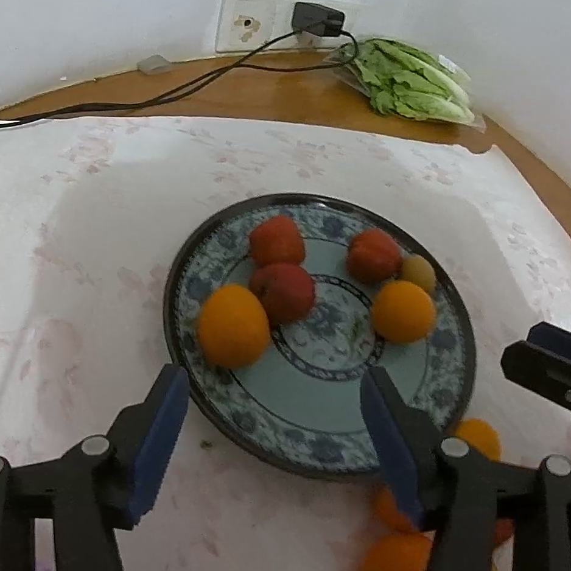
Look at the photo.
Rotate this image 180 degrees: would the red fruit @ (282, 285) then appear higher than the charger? Yes.
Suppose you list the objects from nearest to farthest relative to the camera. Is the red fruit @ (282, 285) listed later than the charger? No.
